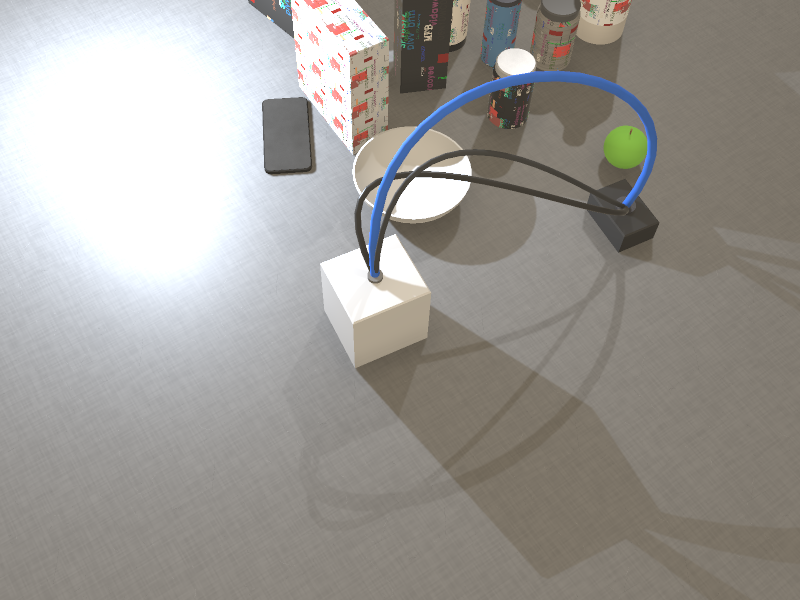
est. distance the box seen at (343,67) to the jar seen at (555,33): 0.37 meters.
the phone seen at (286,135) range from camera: 1.45 meters.
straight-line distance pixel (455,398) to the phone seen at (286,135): 0.50 meters.
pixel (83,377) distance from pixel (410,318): 0.43 meters.
